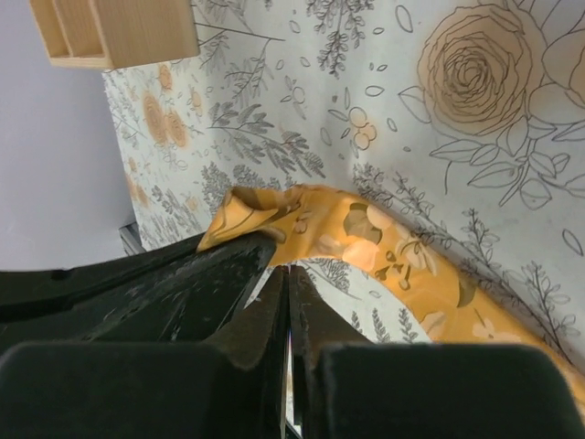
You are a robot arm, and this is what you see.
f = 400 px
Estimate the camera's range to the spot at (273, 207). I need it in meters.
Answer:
0.146 meters
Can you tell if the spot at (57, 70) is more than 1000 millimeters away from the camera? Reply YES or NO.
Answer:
NO
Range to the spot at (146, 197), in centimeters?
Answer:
44.1 centimeters
